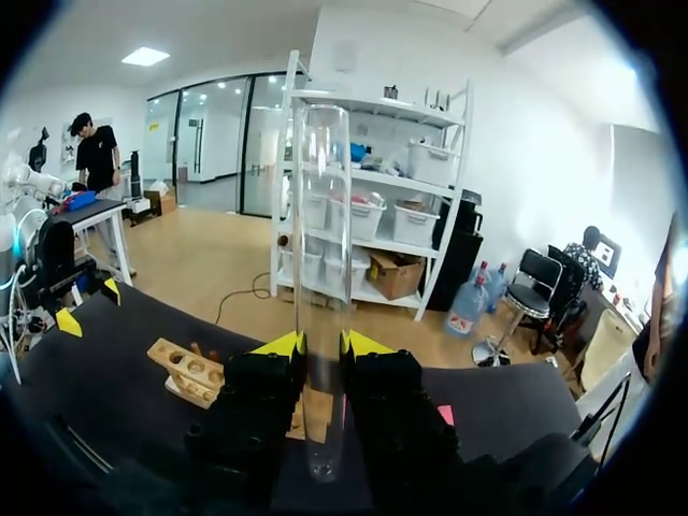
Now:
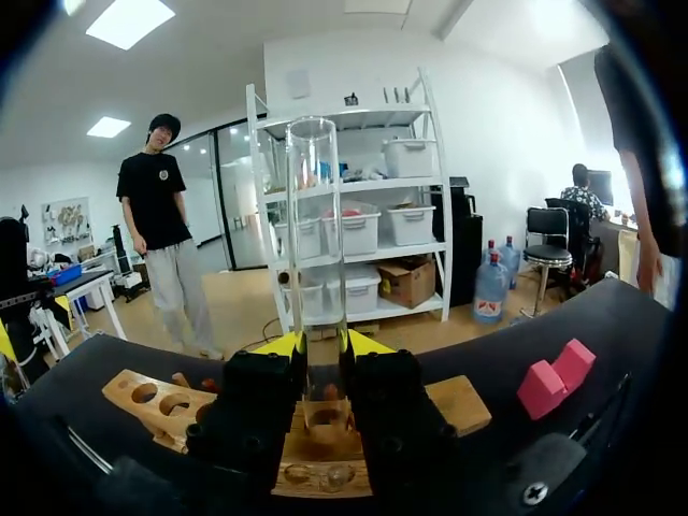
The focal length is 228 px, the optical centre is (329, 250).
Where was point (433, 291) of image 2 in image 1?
[415, 290]
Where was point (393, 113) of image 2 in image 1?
[428, 116]
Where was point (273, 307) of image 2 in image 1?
[267, 262]
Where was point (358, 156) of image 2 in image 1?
[384, 143]
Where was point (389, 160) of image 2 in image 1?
[411, 159]
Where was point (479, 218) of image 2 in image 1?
[480, 239]
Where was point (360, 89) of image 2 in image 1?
[403, 82]
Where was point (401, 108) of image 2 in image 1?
[437, 114]
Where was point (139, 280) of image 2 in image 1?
[147, 206]
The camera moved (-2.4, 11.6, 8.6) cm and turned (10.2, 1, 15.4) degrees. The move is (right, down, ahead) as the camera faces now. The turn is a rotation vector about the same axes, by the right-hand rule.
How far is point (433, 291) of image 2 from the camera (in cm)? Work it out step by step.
In image 1: (415, 290)
Lens distortion: too large to triangulate
Estimated depth ≈ 150.4 cm
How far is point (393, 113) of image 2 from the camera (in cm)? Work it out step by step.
In image 1: (428, 116)
Lens distortion: too large to triangulate
Estimated depth ≈ 122.2 cm
